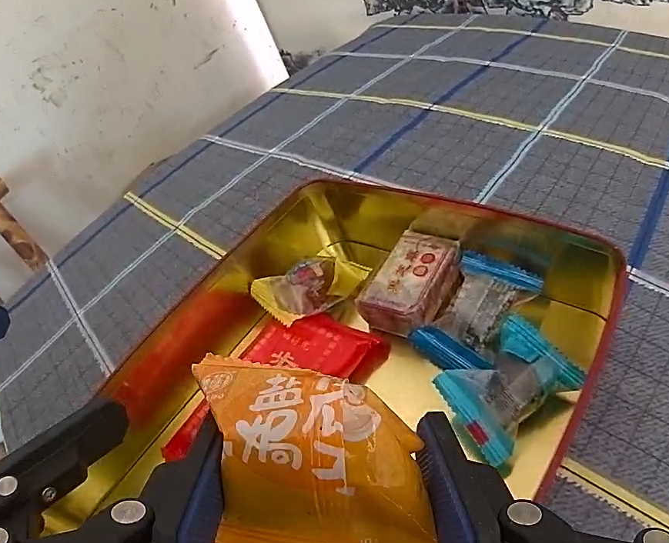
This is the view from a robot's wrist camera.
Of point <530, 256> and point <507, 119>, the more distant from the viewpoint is point <507, 119>.
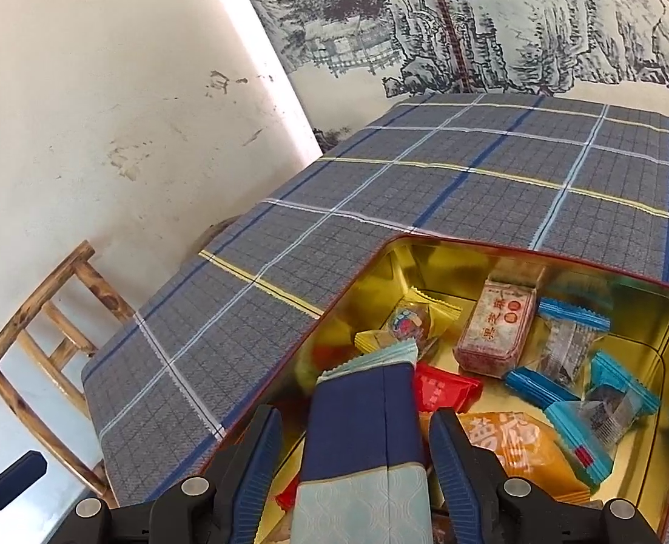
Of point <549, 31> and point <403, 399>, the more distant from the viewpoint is point <549, 31>.
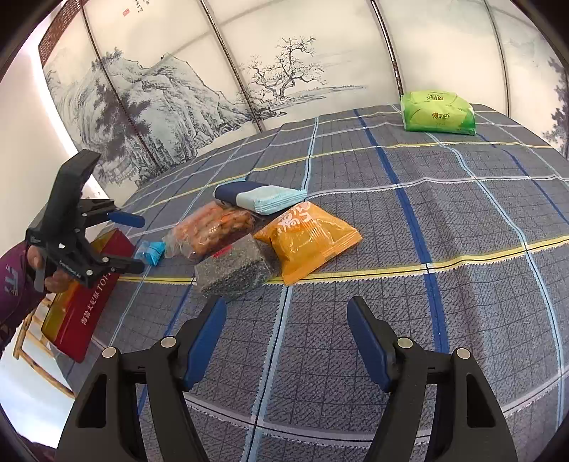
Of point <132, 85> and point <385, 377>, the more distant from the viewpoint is point <132, 85>.
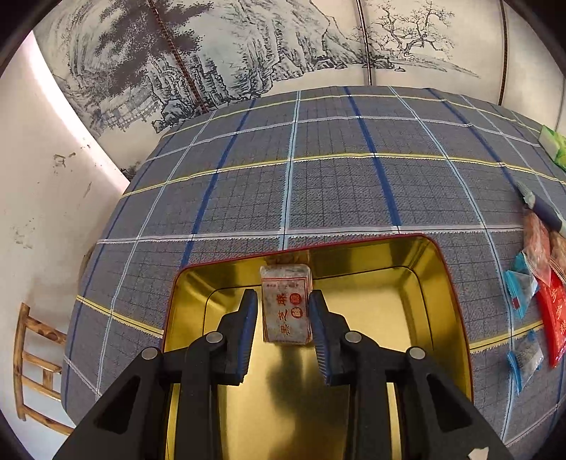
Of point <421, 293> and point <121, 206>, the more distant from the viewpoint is point <121, 206>.
